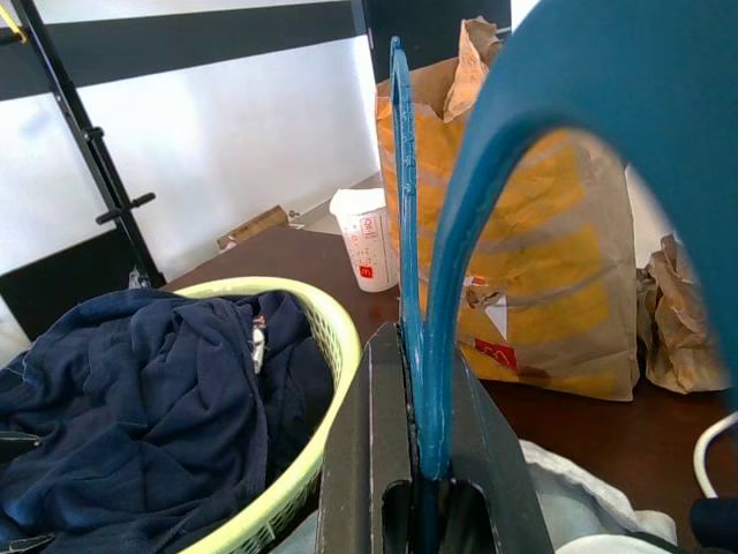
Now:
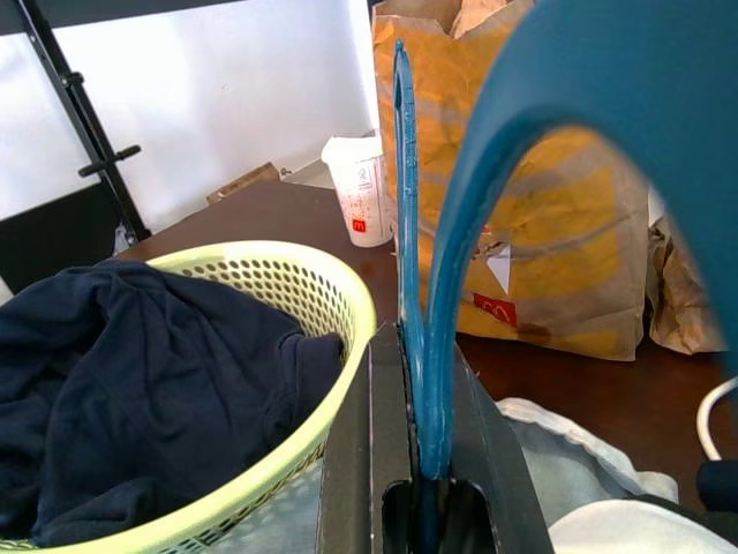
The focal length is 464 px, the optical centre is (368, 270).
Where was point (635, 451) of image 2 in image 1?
[634, 492]
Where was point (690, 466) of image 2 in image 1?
[686, 504]
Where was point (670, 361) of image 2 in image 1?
[666, 401]
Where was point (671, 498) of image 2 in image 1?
[669, 535]
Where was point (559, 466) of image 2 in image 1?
[560, 505]
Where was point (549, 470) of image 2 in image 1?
[551, 509]
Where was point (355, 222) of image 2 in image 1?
[362, 268]
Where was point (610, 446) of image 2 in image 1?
[608, 485]
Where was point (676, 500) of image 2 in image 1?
[673, 537]
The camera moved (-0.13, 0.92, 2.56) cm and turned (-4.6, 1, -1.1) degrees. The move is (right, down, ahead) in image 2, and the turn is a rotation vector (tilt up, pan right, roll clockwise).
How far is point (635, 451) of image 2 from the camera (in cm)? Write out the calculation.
Match in image 1: (634, 492)
Lens distortion: small
With the camera's turn undone = (634, 492) rotated by (4.6, -1, 1.1) degrees = (611, 451)
Disparity in x = 611 − 635 = -24 px
Pixels from centre = 611 − 368 = 243 px
Depth = (focal length × move right − pixels from centre × move ahead) ÷ disparity = (464 × (-0.13) − 243 × 2.56) ÷ (-24) = (-60.32 − 622.08) ÷ (-24) = -682.4 ÷ (-24) = 28.4 cm
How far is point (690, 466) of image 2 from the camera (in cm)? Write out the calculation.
Match in image 1: (686, 504)
Lens distortion: small
With the camera's turn undone = (686, 504) rotated by (4.6, -1, 1.1) degrees = (659, 462)
Disparity in x = 659 − 690 = -31 px
Pixels from centre = 659 − 368 = 291 px
Depth = (focal length × move right − pixels from centre × move ahead) ÷ disparity = (464 × (-0.13) − 291 × 2.56) ÷ (-31) = (-60.32 − 744.96) ÷ (-31) = -805.28 ÷ (-31) = 26.0 cm
